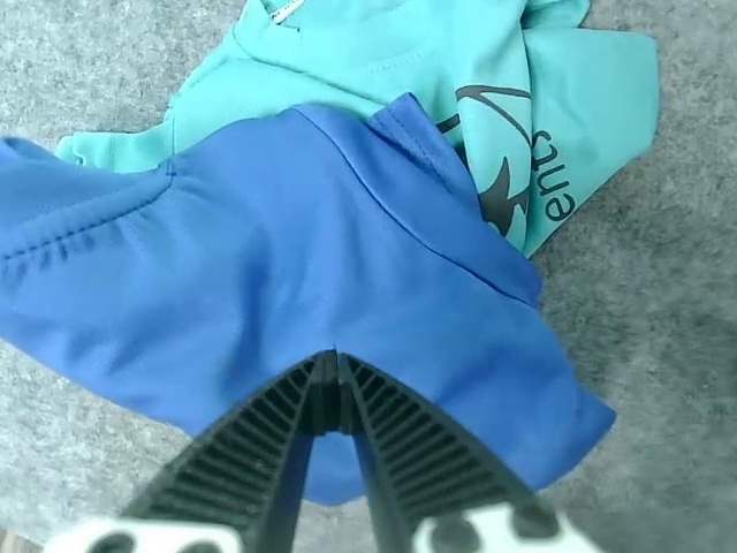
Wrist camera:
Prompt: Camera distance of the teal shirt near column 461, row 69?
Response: 202 mm

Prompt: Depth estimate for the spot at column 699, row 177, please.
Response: 244 mm

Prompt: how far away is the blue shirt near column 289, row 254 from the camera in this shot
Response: 184 mm

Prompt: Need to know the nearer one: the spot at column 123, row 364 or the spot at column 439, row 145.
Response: The spot at column 123, row 364

